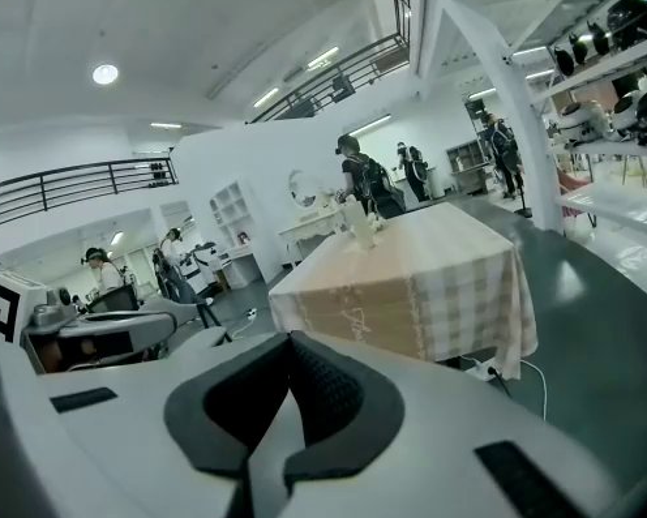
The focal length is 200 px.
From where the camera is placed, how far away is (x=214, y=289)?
372.3 centimetres

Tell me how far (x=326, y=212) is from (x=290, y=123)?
61.70 inches

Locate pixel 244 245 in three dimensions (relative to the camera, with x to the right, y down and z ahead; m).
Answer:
(-1.340, -0.207, 3.164)

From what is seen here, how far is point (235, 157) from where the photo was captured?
10.236 ft

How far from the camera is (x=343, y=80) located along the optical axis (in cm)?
339.0

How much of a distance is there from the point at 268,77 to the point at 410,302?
8.304 m

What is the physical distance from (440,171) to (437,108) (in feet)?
5.030

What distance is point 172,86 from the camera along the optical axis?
3.320 meters

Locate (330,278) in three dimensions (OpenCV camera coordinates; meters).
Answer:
(0.022, 0.060, 0.607)

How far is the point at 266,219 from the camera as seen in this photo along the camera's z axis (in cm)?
341.1

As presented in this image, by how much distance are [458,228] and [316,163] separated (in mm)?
2639

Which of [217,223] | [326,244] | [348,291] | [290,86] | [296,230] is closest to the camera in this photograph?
[348,291]

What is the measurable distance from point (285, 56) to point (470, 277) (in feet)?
25.745

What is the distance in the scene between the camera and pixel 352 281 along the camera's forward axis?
1.760 ft

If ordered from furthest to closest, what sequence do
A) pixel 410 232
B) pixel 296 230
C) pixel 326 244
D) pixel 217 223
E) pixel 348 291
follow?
pixel 217 223, pixel 296 230, pixel 326 244, pixel 410 232, pixel 348 291

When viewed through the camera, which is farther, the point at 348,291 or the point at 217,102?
the point at 217,102

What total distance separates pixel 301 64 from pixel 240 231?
6.611 metres

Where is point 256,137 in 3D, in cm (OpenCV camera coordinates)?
(-112.0, -209.4, 286.6)

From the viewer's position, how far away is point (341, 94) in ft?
11.718

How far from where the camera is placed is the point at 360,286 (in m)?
0.513

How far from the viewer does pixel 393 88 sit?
312.6 centimetres

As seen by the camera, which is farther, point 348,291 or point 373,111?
point 373,111

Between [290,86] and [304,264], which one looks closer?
[304,264]
